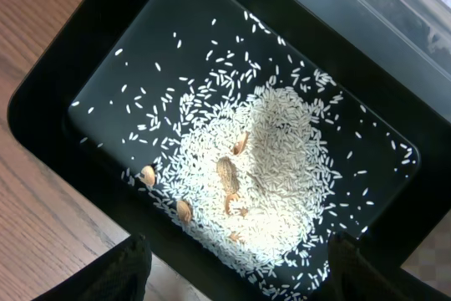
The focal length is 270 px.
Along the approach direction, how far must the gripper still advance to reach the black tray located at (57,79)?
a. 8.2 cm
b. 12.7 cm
b
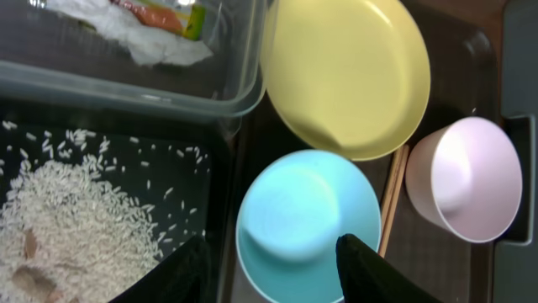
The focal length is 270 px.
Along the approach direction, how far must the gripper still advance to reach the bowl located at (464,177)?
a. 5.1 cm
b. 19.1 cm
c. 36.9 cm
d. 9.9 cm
b
